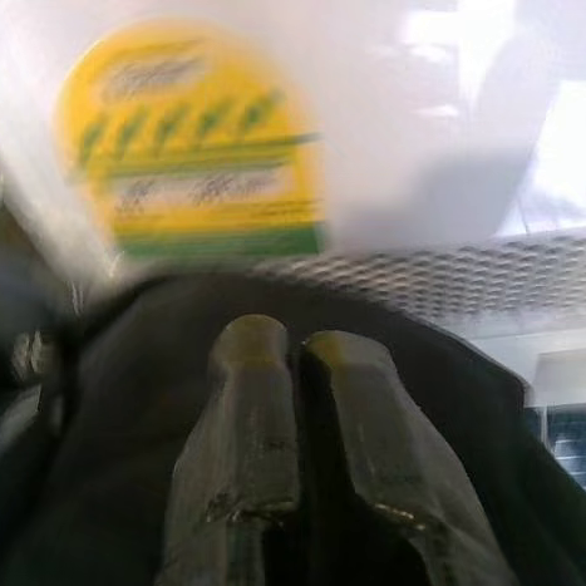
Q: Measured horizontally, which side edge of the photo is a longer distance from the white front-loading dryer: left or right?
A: Left.
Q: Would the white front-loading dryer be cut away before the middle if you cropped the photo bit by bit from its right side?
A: Yes.
